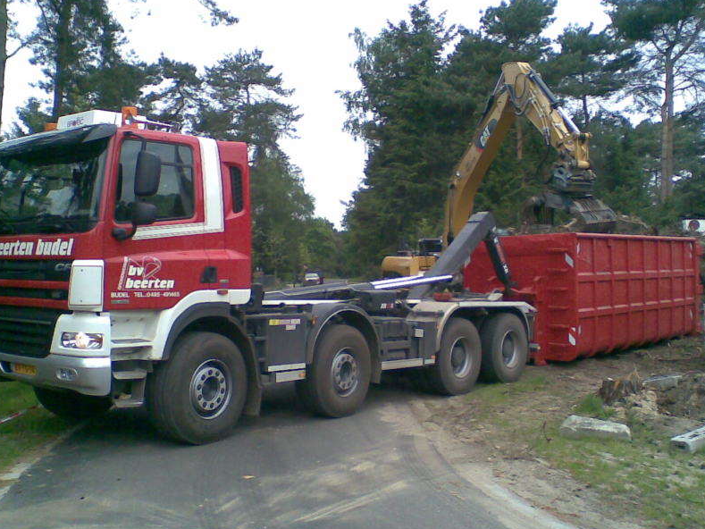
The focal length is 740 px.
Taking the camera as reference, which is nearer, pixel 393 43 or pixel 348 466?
pixel 348 466

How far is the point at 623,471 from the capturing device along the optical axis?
655 centimetres

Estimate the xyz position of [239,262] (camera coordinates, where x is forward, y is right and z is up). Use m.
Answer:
(8.01, -1.22, 0.02)

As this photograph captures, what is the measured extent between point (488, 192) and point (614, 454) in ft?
98.6

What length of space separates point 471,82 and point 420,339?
26.2 meters

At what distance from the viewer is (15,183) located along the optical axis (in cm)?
758

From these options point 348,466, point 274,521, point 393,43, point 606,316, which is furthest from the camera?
point 393,43

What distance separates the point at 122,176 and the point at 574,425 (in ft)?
16.9

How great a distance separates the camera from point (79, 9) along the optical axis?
616 inches

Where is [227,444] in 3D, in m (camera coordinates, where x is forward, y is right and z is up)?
(7.66, -1.30, -1.86)

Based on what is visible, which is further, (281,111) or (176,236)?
(281,111)

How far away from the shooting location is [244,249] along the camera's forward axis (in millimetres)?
8138

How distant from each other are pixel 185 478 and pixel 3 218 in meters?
3.36

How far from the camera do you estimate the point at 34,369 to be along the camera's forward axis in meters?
7.03

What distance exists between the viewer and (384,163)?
39.0 m

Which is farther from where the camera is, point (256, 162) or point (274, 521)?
point (256, 162)

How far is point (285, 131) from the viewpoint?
45303mm

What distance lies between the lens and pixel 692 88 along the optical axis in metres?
31.1

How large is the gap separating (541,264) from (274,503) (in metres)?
7.92

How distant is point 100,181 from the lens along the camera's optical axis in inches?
272

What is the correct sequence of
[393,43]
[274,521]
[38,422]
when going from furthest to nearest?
[393,43]
[38,422]
[274,521]

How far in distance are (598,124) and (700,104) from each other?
20.5 ft

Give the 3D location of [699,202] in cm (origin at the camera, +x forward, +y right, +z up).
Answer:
(3266, 1517, 272)
